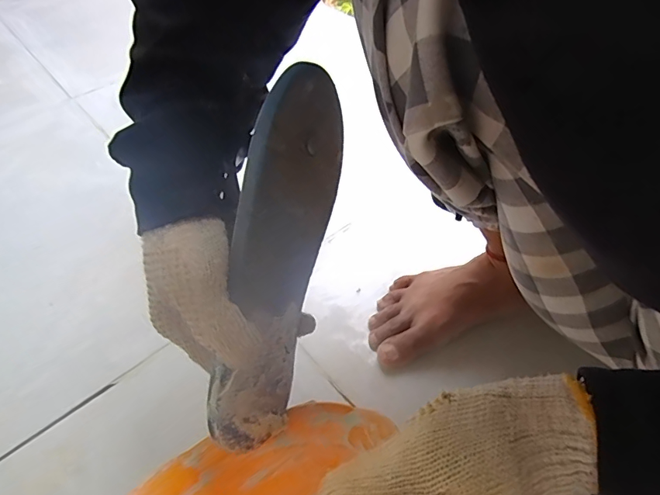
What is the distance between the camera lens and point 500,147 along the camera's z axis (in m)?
0.230

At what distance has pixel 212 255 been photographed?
24.4 centimetres

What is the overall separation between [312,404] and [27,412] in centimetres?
31.3

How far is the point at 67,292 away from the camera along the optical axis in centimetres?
53.5

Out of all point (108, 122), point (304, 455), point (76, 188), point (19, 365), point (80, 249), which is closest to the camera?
point (304, 455)

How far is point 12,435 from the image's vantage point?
422 millimetres

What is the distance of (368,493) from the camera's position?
0.623 feet

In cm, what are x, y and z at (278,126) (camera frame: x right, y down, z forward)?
(-2.8, -6.8, 24.5)

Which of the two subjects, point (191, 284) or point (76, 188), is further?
point (76, 188)

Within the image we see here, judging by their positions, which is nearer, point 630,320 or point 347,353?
point 630,320

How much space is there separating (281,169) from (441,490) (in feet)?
0.597

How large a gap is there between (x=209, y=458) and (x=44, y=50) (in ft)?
3.765

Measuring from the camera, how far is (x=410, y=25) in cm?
21.5

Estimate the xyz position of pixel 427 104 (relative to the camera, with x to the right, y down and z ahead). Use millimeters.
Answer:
(47, -68, 204)

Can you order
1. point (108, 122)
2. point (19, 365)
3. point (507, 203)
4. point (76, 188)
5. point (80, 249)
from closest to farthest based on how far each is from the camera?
point (507, 203), point (19, 365), point (80, 249), point (76, 188), point (108, 122)

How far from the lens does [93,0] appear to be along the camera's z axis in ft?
3.769

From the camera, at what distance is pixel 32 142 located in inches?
30.26

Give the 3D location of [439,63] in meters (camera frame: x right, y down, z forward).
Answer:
(0.050, -0.084, 0.196)

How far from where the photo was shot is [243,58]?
282mm

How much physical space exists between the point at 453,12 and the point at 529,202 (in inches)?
4.58

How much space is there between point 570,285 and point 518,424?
0.146 meters

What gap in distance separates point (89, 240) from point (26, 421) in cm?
23.7

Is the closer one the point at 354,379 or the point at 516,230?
the point at 516,230
